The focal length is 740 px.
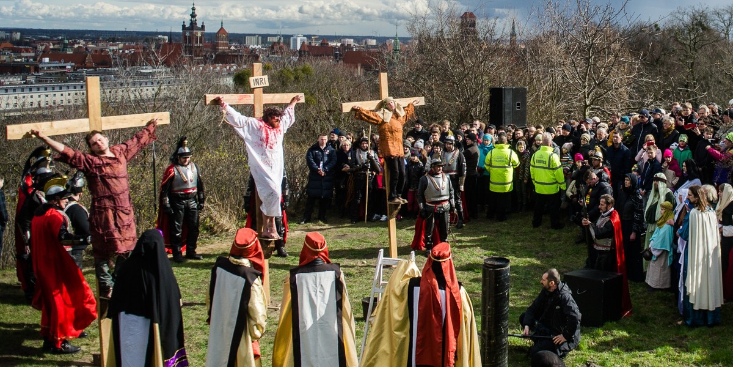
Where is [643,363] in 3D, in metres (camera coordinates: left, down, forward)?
(-2.64, 1.71, 7.02)

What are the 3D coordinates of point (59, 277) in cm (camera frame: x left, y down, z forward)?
(311, 95, 745)

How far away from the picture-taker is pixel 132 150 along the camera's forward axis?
21.8 ft

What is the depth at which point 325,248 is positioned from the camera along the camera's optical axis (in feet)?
19.5

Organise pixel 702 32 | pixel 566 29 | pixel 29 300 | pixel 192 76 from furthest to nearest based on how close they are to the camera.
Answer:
pixel 702 32 > pixel 192 76 > pixel 566 29 > pixel 29 300

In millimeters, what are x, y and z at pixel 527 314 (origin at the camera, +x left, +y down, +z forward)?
(-1616, 1309, 7387)

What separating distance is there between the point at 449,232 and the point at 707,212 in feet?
15.7

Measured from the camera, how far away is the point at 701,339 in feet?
24.7

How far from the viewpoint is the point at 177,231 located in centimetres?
1044

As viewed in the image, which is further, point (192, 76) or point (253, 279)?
point (192, 76)

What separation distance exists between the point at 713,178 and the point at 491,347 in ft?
18.9

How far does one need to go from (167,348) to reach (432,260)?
7.19ft

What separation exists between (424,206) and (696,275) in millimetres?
3982

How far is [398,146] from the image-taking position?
9.00m

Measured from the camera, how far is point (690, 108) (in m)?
12.4

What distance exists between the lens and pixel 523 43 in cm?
2470

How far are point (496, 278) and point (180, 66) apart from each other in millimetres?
36122

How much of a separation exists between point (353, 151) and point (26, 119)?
79.6 feet

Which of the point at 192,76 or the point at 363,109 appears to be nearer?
the point at 363,109

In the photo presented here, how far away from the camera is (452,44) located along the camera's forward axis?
2073 cm

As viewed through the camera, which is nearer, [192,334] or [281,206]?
[192,334]

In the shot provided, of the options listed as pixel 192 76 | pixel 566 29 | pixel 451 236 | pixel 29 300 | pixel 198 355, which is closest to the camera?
pixel 198 355

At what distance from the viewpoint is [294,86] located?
34.8m
